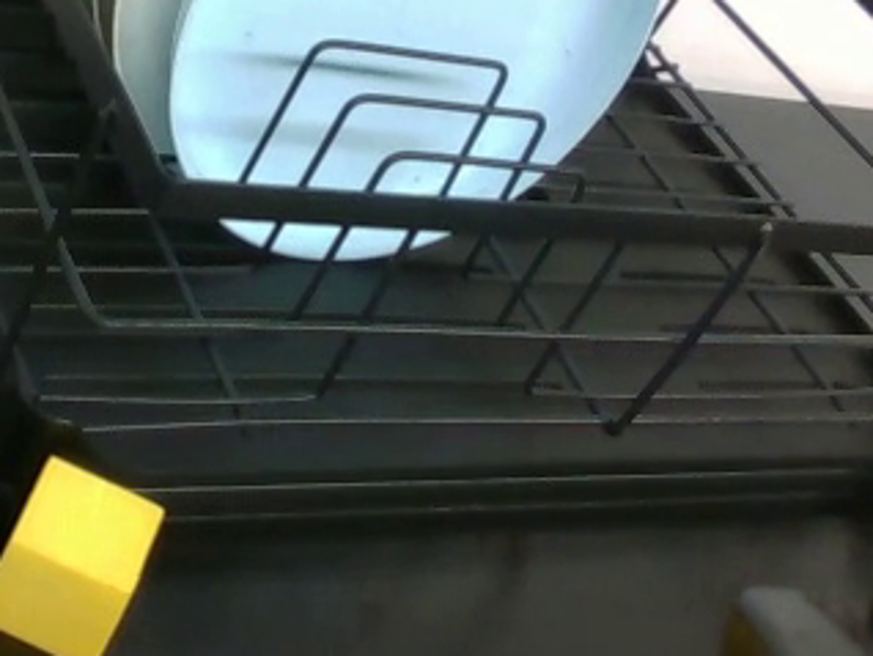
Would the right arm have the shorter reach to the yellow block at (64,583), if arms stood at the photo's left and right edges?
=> no
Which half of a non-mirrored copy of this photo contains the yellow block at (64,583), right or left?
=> left
